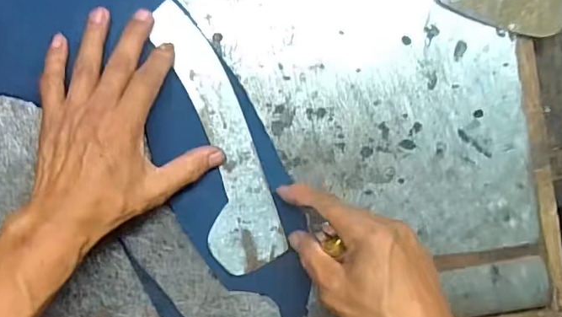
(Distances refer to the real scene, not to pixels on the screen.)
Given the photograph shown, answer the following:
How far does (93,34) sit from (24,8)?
0.06 m

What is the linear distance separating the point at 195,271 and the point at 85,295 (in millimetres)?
89

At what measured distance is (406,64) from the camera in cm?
41.3

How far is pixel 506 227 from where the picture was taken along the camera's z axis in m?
0.41

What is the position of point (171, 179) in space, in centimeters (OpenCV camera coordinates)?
(-8.0, 1.5, 34.9)

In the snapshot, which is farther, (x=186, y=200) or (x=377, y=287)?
(x=186, y=200)

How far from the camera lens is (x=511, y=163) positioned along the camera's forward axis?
1.374 feet

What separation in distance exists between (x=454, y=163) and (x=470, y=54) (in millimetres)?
88

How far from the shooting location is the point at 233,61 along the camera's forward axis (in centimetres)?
38.6

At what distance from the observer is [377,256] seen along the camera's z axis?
1.015 ft

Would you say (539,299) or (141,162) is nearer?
(141,162)

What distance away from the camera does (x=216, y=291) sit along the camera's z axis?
0.38 m

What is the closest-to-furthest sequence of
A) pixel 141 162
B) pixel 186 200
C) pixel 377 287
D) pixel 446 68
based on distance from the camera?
1. pixel 377 287
2. pixel 141 162
3. pixel 186 200
4. pixel 446 68

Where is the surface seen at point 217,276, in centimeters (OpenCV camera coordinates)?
(-5.1, 9.5, 38.1)

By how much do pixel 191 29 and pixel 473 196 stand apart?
0.856 feet

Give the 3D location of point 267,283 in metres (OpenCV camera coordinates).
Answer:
(-0.012, 0.100, 0.383)

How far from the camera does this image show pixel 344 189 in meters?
0.40

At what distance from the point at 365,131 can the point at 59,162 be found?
0.23 m

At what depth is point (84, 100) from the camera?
33.5cm

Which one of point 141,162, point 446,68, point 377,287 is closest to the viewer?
point 377,287

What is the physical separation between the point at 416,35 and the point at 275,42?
0.11 meters

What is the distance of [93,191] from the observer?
31.4 cm

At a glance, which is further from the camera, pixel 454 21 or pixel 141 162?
pixel 454 21
